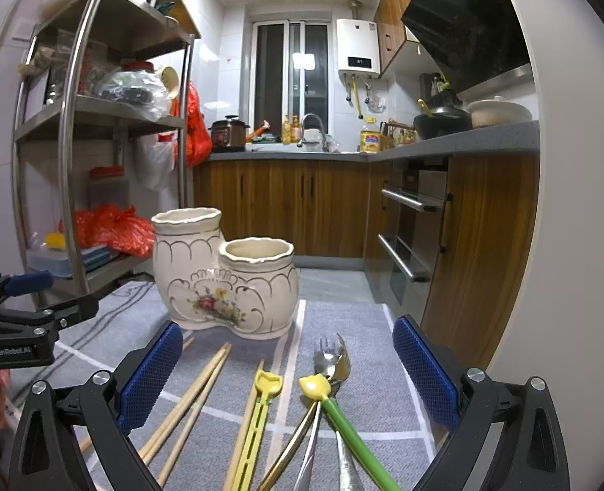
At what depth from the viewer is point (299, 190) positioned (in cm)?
167.8

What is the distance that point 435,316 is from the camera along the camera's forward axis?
1.979 ft

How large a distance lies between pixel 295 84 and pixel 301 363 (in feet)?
8.015

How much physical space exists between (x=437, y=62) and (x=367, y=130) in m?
0.812

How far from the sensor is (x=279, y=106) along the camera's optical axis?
2.153 m

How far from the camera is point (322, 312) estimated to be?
33.7cm

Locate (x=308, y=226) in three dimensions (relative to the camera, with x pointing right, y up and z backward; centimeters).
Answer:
(4.6, 12.4, -174.3)

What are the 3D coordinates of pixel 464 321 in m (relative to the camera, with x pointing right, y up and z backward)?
(0.348, -0.159, -0.459)

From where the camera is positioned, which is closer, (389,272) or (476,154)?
(476,154)

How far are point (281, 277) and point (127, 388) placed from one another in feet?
0.677

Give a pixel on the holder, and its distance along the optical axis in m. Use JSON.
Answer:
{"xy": [224, 282], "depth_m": 0.257}

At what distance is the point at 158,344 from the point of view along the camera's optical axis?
85mm

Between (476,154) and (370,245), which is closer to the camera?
(476,154)

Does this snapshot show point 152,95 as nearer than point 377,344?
No

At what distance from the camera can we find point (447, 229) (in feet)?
1.899

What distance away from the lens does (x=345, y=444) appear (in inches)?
5.80

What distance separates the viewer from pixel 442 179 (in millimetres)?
605

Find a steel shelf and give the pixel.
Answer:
(68, 146)

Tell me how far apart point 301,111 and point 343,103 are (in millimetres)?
399
